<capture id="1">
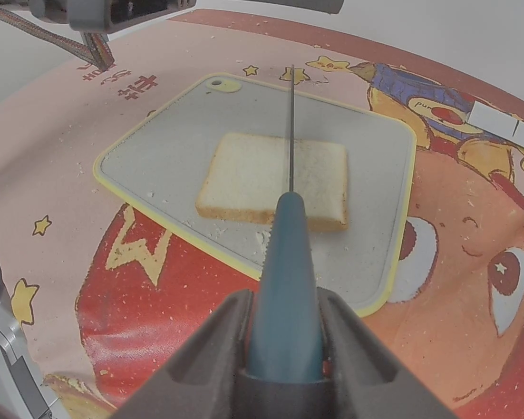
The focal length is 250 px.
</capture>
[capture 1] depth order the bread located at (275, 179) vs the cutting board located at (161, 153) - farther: the cutting board
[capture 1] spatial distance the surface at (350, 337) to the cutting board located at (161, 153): 20.4 centimetres
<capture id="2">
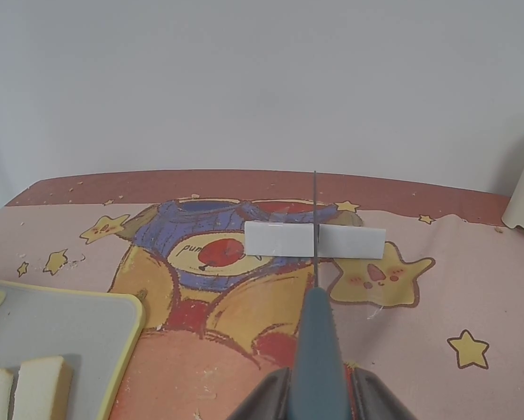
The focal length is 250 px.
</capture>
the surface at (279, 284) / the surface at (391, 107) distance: 25.7 centimetres
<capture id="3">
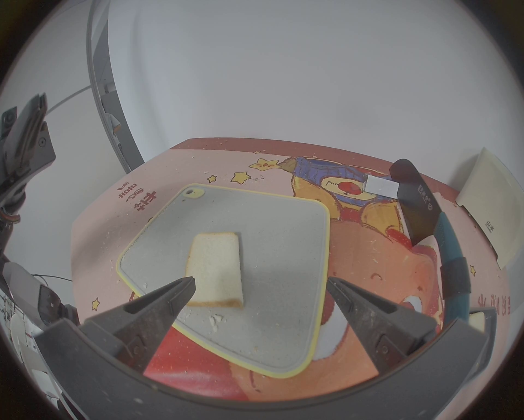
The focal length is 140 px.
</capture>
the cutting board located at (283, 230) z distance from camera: 16.7 centimetres
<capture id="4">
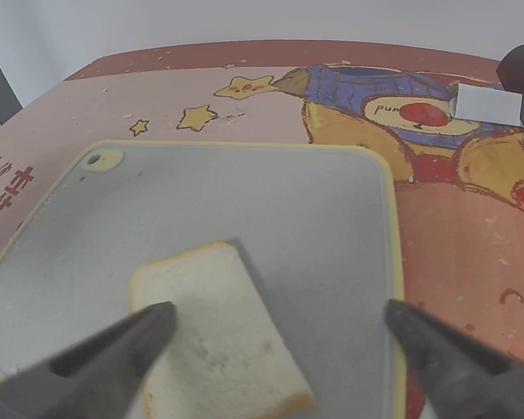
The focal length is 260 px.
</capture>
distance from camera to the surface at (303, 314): 10.6 centimetres
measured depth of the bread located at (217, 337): 10.1 centimetres
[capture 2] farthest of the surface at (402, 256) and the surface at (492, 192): the surface at (492, 192)
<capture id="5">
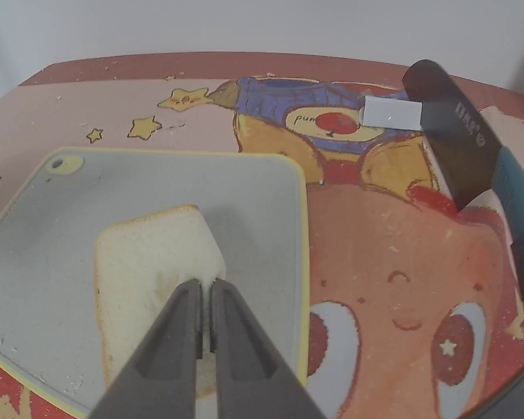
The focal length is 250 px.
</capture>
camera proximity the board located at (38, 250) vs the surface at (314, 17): the board located at (38, 250)
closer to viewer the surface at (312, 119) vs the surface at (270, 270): the surface at (270, 270)
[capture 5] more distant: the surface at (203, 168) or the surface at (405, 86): the surface at (405, 86)
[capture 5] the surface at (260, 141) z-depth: 21.9 centimetres
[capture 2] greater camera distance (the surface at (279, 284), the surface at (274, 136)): the surface at (274, 136)
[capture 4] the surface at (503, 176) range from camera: 12.9 centimetres
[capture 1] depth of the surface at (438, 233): 15.4 centimetres
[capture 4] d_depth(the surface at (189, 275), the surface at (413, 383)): 3.8 centimetres
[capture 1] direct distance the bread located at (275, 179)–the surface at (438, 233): 12.6 centimetres
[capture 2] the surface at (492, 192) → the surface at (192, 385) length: 42.8 centimetres
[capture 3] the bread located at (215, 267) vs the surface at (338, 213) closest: the bread located at (215, 267)
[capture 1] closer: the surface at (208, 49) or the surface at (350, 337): the surface at (350, 337)
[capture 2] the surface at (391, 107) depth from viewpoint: 27.5 centimetres
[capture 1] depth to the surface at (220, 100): 25.5 centimetres
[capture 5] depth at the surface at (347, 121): 23.7 centimetres
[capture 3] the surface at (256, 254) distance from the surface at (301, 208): 9.0 centimetres
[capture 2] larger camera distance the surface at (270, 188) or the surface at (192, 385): the surface at (270, 188)
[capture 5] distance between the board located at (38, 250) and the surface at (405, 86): 37.4 centimetres
